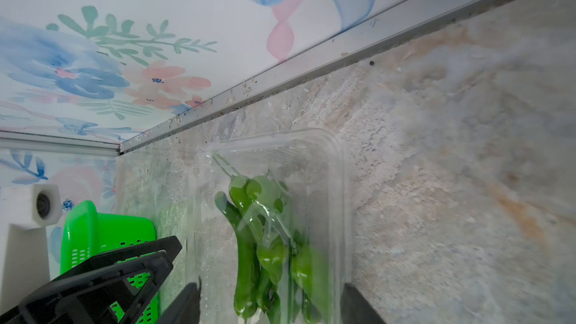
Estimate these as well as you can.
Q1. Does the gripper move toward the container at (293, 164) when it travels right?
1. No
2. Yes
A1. 2

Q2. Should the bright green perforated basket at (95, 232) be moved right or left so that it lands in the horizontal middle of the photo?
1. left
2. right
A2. 2

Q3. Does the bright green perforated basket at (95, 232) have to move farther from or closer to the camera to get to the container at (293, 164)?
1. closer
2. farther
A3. 1

